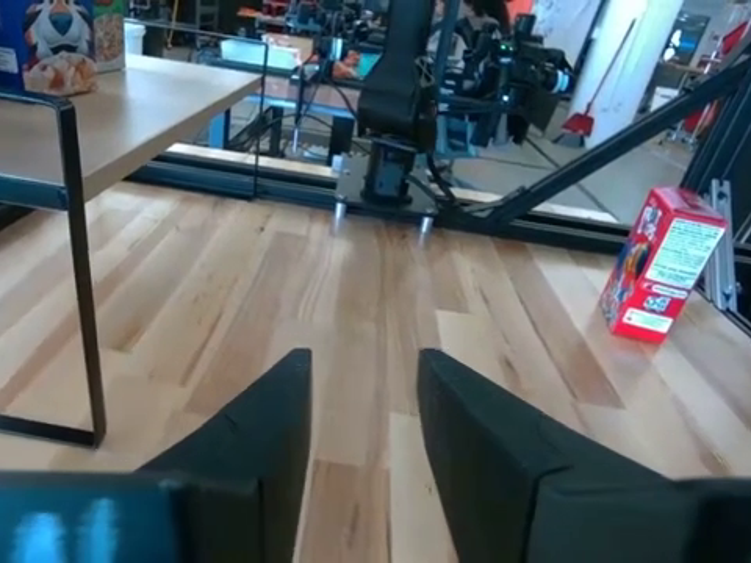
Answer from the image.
Query: How much length does the red box at pixel (678, 229) have, in centimeters? Just the number.
Result: 13.4
Query: Checking: how far is the green cereal box at pixel (108, 49) from my camera right now, in centimeters? Just the number.
Result: 42.9
Query: I need to know which is nearer the camera, the red box at pixel (678, 229) or the blue cereal box at pixel (32, 32).
Result: blue cereal box
Query: Can you estimate how wide the red box at pixel (678, 229) actually is, in centimeters? Just the number.
Result: 7.1
Query: Taking depth into account, what's the distance between the blue cereal box at pixel (32, 32) and the red box at pixel (678, 229), in centimeters? Just the number.
Result: 48.3
